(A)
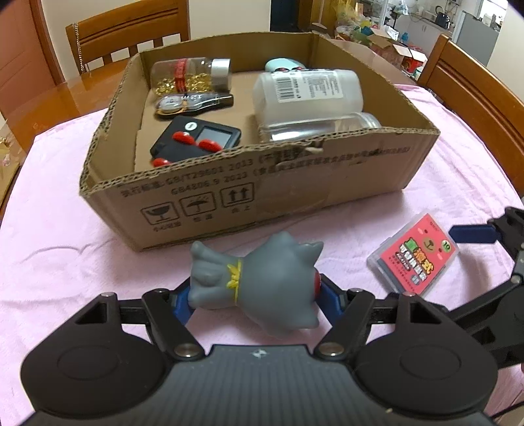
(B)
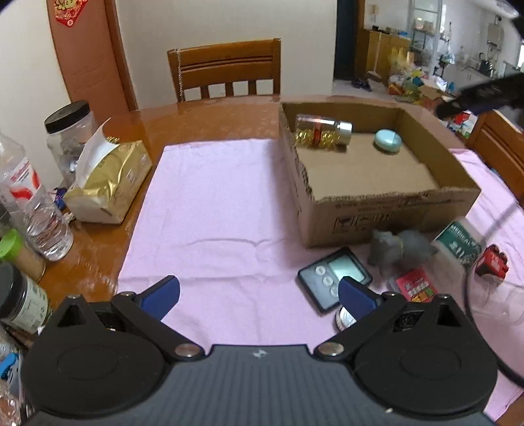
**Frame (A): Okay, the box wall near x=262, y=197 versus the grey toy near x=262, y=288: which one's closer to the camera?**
The grey toy.

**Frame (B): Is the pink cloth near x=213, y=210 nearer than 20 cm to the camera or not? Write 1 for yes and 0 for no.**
0

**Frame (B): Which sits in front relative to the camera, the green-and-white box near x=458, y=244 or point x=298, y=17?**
The green-and-white box near x=458, y=244.

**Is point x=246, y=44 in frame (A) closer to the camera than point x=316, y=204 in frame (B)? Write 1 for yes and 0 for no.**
0

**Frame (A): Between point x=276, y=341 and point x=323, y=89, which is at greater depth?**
Point x=323, y=89.

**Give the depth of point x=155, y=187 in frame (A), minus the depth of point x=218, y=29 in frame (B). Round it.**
-135 cm.

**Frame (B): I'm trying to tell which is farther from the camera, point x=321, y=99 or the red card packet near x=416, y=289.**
Point x=321, y=99.

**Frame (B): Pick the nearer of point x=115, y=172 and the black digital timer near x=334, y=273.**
The black digital timer near x=334, y=273.

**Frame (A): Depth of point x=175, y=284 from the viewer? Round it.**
Around 16 cm.

